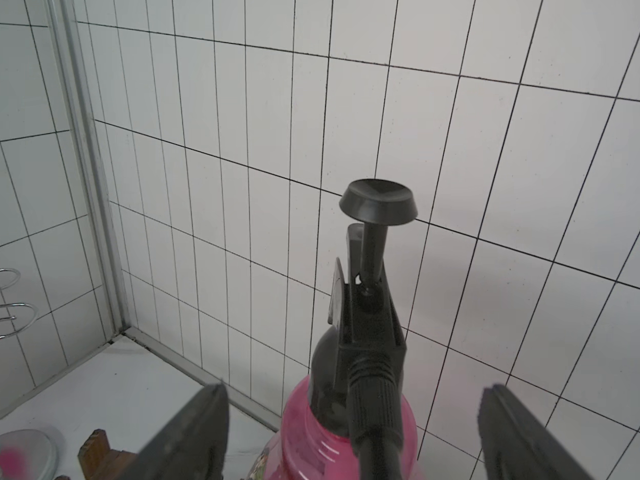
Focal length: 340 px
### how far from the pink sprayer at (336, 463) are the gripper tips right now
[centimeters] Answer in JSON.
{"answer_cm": 10.8}

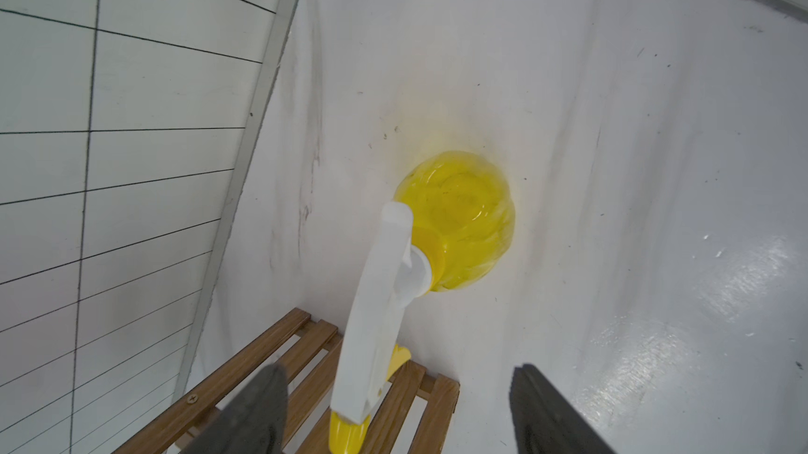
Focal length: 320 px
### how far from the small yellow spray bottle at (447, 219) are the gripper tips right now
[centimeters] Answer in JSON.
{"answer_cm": 9.9}

